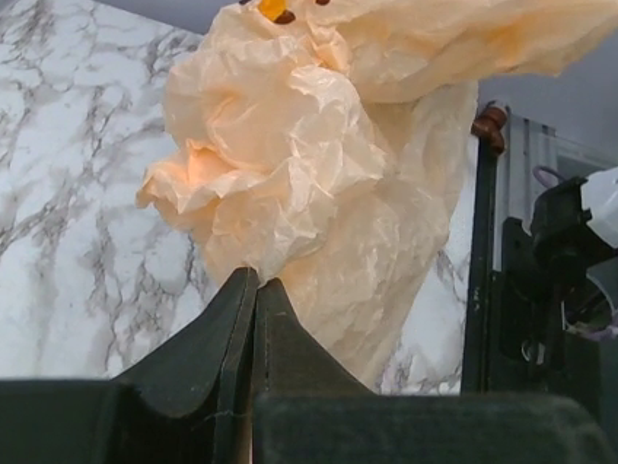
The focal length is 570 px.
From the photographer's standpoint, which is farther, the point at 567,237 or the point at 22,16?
the point at 22,16

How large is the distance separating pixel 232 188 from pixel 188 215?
1.5cm

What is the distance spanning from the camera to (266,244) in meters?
0.139

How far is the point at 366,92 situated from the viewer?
18.0 cm

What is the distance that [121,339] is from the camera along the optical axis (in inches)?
21.45

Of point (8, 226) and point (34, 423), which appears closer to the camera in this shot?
point (34, 423)

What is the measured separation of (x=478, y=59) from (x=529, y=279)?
1.744ft

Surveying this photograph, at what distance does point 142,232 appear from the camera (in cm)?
62.1

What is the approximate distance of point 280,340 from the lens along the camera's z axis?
0.319 feet

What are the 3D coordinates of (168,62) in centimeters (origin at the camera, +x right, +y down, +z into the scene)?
(-20.0, -24.1, 79.5)

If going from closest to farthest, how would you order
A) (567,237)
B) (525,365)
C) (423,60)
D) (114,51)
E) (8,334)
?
1. (423,60)
2. (8,334)
3. (567,237)
4. (525,365)
5. (114,51)

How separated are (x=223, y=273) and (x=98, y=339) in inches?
17.41

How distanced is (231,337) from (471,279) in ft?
2.045

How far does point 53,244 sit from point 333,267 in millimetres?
508

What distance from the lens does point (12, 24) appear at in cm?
77.3

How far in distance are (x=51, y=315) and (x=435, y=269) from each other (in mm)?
424

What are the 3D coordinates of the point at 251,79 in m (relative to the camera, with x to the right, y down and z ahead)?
(-0.016, -0.043, 0.159)

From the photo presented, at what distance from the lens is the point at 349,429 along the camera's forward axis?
0.032 m

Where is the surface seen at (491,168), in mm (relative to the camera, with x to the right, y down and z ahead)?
(255, -89, 810)

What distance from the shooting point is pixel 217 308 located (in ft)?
0.373

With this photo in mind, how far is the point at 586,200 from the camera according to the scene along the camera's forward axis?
22.33 inches

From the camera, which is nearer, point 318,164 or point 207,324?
point 207,324

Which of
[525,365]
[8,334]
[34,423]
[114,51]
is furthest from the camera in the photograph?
[114,51]
